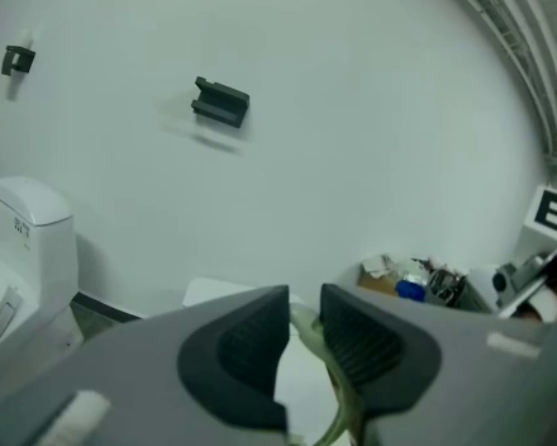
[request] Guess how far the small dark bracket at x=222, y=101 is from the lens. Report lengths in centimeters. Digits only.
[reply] 53.3
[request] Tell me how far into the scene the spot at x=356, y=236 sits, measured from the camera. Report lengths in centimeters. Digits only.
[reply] 81.4
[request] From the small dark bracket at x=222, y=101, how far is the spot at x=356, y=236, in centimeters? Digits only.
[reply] 75.5
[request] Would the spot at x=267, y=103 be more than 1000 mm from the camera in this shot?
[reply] no
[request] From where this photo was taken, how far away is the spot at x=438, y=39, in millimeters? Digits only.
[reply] 504
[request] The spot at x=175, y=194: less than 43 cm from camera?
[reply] no
